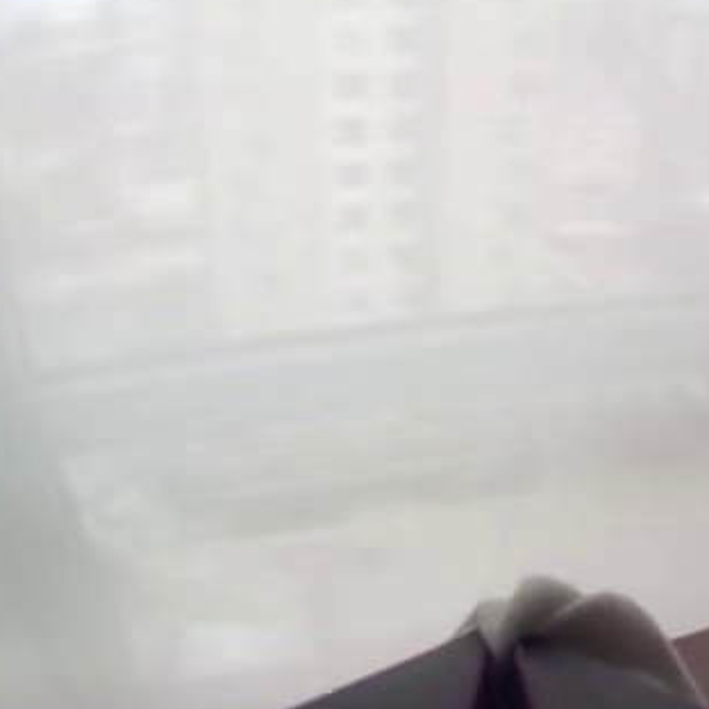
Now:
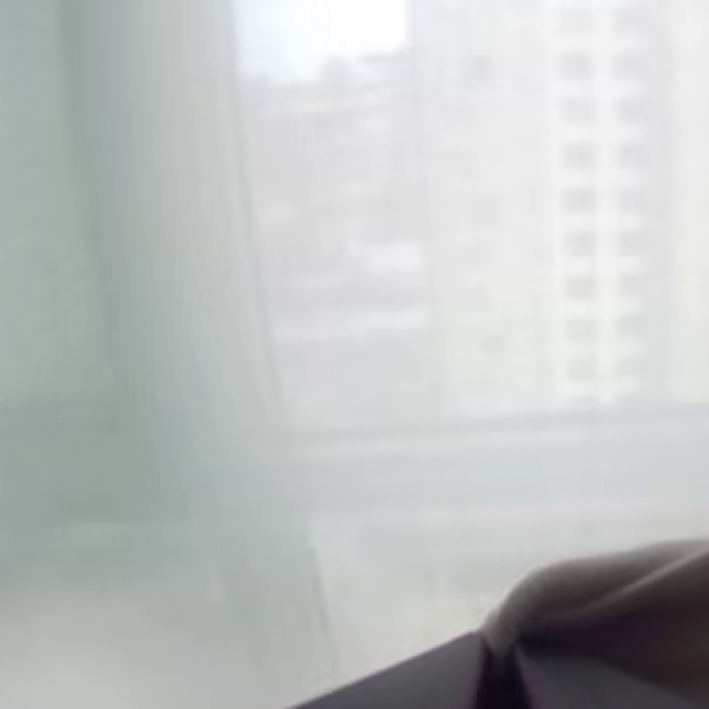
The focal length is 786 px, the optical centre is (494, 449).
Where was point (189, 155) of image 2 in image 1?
out of view
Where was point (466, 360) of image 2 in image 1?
[238, 298]
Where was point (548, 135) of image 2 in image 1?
[319, 64]
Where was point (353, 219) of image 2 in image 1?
[121, 158]
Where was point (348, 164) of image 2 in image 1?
[116, 102]
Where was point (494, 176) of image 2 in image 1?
[263, 107]
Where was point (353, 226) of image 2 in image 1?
[121, 165]
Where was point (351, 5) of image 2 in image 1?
out of view
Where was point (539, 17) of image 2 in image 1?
out of view
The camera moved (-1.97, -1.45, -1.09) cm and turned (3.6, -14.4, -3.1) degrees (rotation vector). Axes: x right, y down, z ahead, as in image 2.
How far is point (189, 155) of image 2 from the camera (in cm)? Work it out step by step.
In image 1: out of view, so can't triangulate
Estimated depth: about 54.4 cm
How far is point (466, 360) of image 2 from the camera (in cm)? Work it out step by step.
In image 1: (238, 298)
Lens distortion: too large to triangulate
Estimated depth: about 63.5 cm
